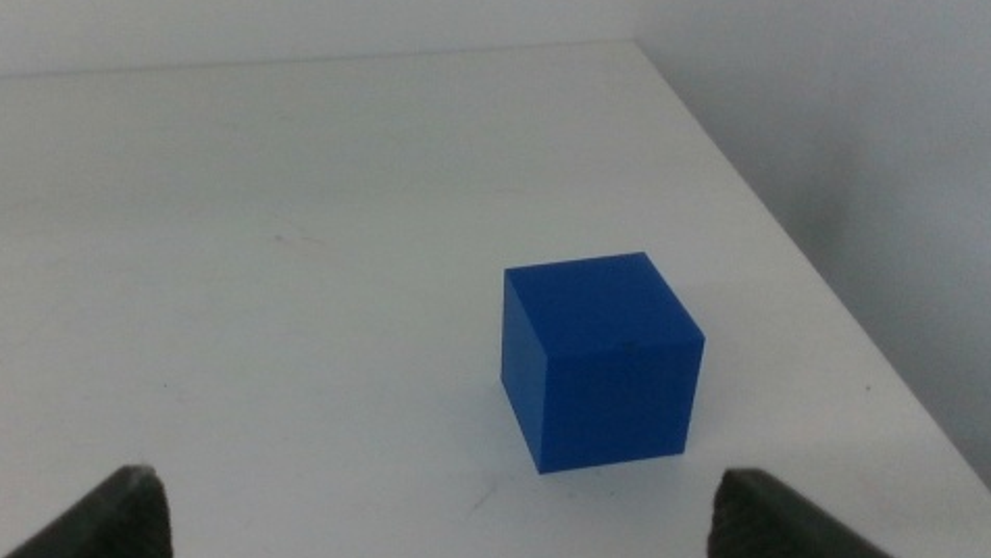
What is the Euclidean distance from the gripper fingertips to the blue cube, in cm? Round it.
My estimate: 18 cm.
